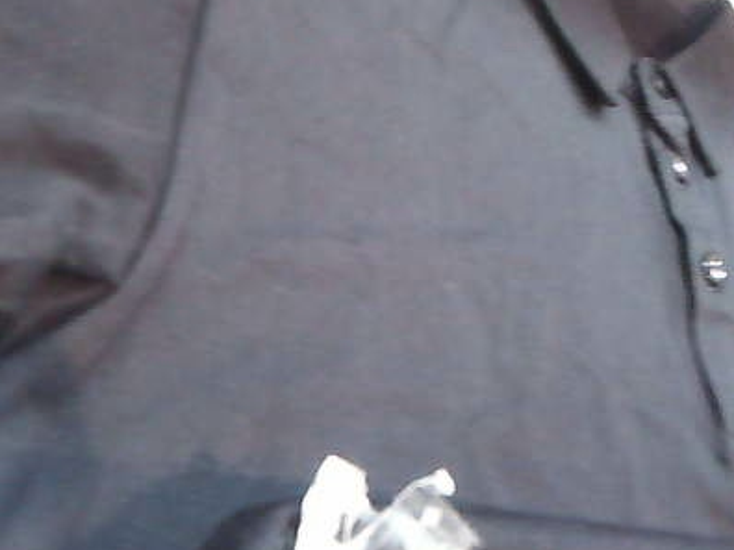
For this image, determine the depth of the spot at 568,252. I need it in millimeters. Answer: Roughly 263 mm
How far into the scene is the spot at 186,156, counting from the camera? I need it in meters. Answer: Roughly 0.175 m
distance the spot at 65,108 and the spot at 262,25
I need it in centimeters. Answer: Roughly 6.5 cm
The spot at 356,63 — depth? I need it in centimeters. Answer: Roughly 22.6 cm
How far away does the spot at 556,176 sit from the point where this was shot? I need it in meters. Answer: Roughly 0.275 m
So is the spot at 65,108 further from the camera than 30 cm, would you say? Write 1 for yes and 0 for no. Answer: 0
